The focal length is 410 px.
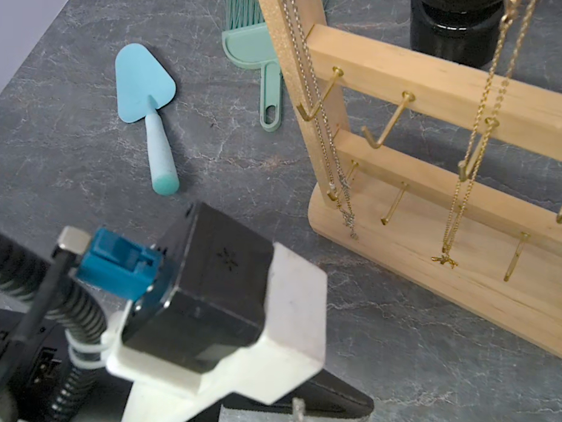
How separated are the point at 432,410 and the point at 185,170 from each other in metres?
0.32

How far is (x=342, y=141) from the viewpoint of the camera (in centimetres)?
29.5

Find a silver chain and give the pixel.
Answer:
(304, 62)

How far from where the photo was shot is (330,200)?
34.9cm

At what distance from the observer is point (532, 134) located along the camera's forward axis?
176 millimetres

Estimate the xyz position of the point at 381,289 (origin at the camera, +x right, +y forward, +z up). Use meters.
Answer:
(0.087, 0.339, -0.063)

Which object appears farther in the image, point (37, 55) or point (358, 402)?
point (37, 55)

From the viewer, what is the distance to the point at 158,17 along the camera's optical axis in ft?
1.80

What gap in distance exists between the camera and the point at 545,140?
175 mm

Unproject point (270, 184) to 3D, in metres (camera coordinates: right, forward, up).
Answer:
(-0.009, 0.408, 0.024)

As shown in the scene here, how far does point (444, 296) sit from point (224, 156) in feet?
0.83

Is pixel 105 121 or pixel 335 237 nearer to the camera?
pixel 335 237

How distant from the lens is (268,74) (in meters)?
0.46

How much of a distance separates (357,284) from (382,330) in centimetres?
4.2

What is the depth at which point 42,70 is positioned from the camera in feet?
1.87

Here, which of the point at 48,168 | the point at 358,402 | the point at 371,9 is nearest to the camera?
the point at 358,402

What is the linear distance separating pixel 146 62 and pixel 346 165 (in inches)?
12.11

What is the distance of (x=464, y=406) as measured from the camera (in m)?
0.29
